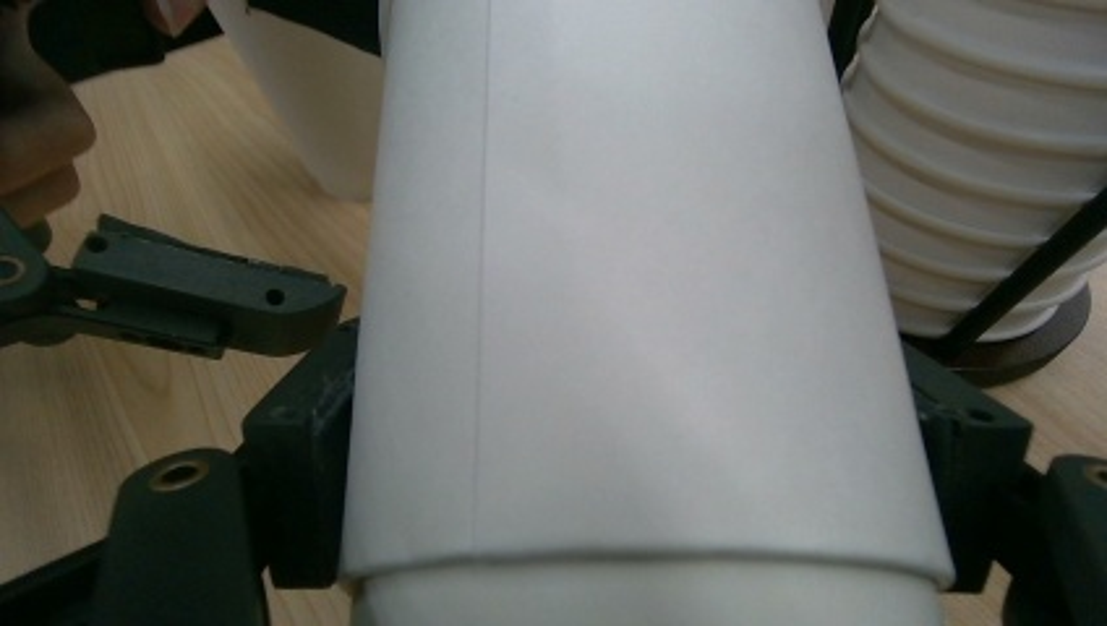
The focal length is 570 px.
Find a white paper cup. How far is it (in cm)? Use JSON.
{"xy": [640, 262], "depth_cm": 5.5}
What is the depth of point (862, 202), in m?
0.069
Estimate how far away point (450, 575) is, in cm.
5.0
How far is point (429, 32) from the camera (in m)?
0.070
